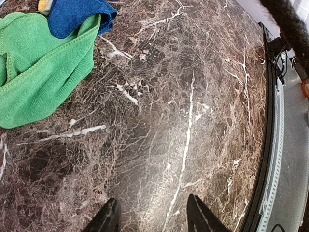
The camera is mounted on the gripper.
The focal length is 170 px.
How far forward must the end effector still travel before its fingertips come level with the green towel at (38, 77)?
Approx. 0.085 meters.

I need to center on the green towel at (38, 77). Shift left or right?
I'm going with left.

